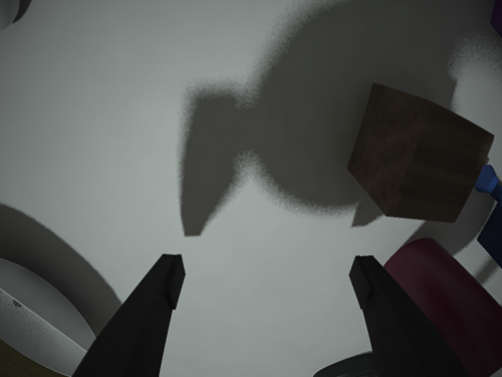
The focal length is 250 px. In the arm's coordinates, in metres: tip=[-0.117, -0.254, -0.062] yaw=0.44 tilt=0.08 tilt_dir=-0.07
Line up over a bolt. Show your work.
Bolt: pixel (489, 183)
Where the gripper would land: (264, 236)
Gap right in the image ≈ 0.127 m
Gap up in the image ≈ 0.035 m
Image right, in the arm's axes = (cos(yaw), sin(yaw)) = (cos(0.44), sin(0.44)) = (0.905, 0.426)
Image up, in the arm's axes = (-sin(yaw), cos(yaw)) = (-0.426, 0.905)
Move = gap right × image right + gap up × image up = 0.127 × (0.905, 0.426) + 0.035 × (-0.426, 0.905) = (0.100, 0.086) m
Target = tip + move = (-0.117, -0.254) + (0.100, 0.086) = (-0.017, -0.168) m
Distance to move = √(0.100² + 0.086²) = 0.132 m
Lined up before the move (within 0.02 m)? 0.132 ≥ 0.02, so no
